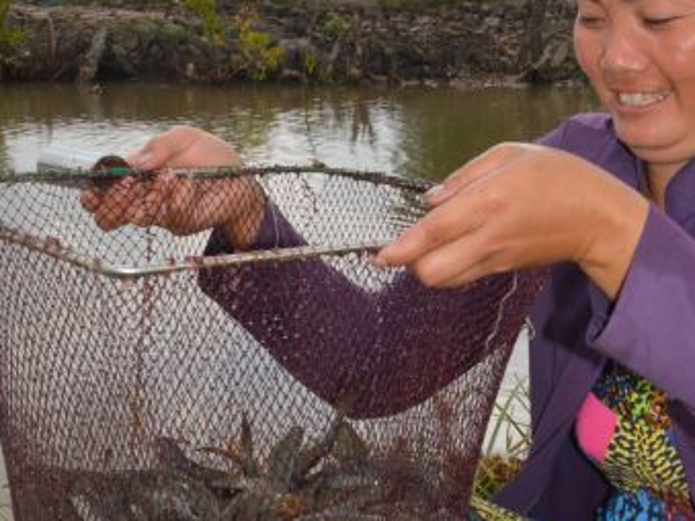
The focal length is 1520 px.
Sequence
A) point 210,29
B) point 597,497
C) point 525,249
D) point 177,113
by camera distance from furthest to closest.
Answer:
point 210,29 > point 177,113 > point 597,497 > point 525,249

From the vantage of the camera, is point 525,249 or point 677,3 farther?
point 677,3

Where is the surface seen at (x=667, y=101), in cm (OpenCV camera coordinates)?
(43, -21, 200)

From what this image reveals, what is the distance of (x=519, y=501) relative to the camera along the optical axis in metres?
2.38

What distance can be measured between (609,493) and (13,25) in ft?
47.8

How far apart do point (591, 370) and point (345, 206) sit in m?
0.55

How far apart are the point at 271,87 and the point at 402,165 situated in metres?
6.13

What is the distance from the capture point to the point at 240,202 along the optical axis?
85.7 inches

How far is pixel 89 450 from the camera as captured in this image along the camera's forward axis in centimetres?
170

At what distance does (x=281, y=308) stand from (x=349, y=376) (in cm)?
16

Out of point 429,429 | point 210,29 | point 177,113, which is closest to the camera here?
point 429,429

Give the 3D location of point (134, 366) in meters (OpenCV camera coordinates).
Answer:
(-0.22, 0.11, 1.61)

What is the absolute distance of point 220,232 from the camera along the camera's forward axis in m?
2.20

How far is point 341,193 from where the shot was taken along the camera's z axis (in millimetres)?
2509

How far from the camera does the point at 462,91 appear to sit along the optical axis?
54.0 ft

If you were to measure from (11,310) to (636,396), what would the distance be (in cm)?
85

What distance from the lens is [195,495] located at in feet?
5.58

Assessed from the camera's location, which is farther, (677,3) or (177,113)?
(177,113)

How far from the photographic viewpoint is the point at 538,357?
229 cm

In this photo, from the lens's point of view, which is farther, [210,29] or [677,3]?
[210,29]

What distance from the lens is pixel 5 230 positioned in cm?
162

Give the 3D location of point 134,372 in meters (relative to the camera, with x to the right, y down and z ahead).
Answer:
(-0.22, 0.12, 1.62)

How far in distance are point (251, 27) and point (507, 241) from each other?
15.8 metres
